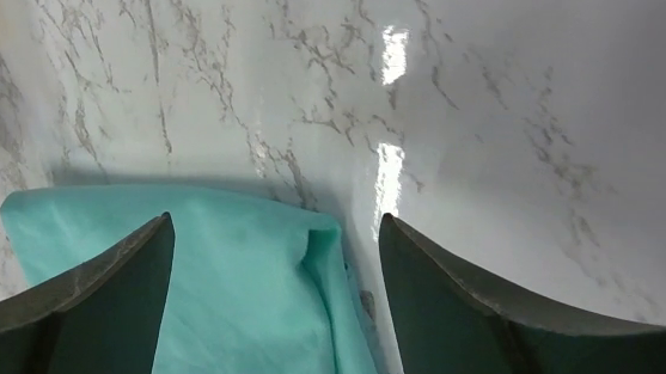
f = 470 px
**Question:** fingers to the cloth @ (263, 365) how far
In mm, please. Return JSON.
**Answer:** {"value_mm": 100}

